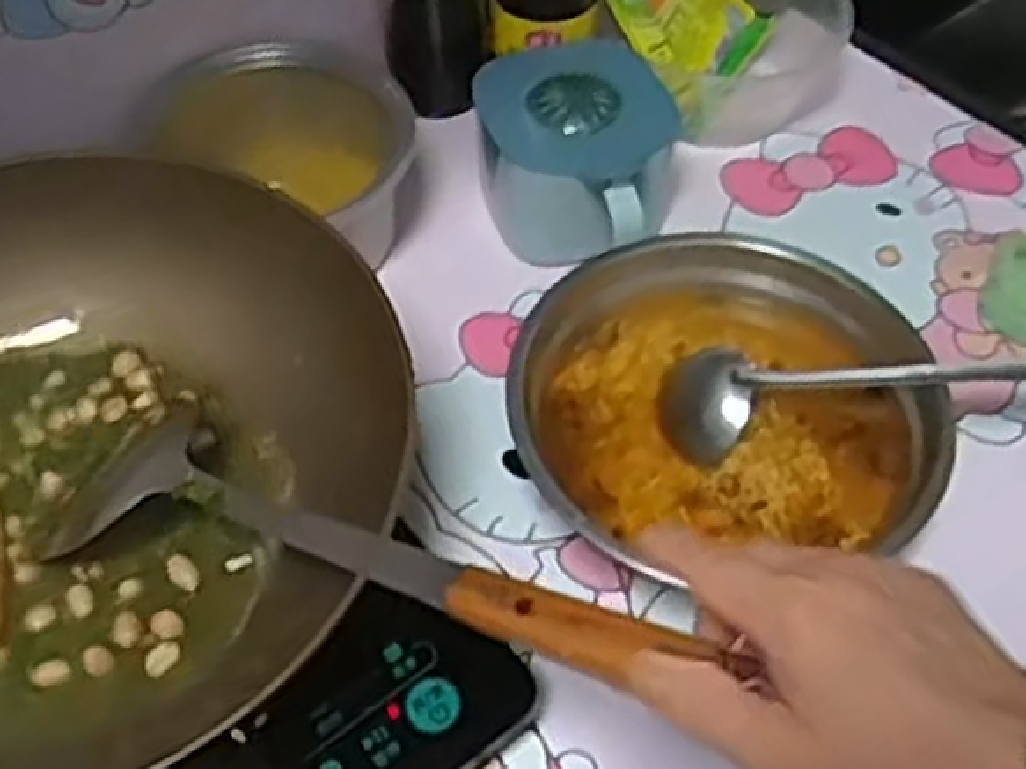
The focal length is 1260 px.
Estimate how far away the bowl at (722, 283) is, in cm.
64.7
